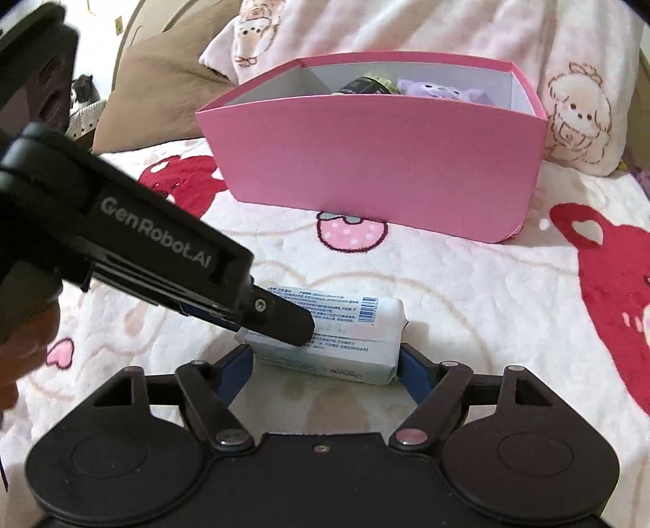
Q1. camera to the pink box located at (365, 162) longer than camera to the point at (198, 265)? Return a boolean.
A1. true

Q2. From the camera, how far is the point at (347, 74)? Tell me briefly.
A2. 33.2 centimetres or so.

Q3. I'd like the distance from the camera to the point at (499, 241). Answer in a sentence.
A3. The camera is 20.2 centimetres from the point at (499, 241).

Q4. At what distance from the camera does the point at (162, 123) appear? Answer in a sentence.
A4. It's 48.0 centimetres away.

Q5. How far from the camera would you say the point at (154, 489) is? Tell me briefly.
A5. Estimated at 3.8 centimetres.

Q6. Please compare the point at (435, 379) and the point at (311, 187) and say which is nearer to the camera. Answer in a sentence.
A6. Pretty sure it's the point at (435, 379).

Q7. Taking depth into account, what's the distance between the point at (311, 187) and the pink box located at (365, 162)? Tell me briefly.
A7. Looks like 5.6 centimetres.

